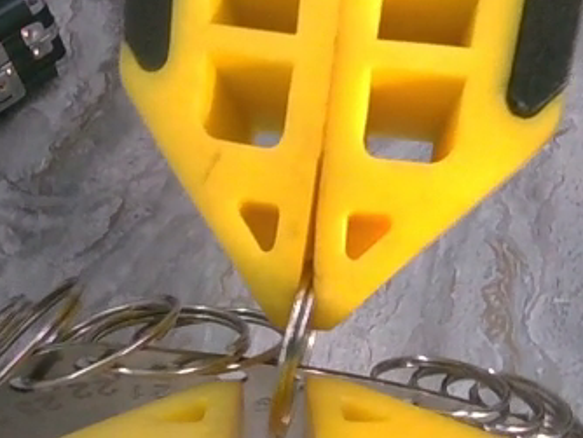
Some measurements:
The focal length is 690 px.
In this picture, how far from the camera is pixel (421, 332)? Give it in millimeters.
291 mm

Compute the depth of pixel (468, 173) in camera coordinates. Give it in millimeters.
77 mm

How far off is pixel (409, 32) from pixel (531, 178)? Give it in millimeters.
272 mm

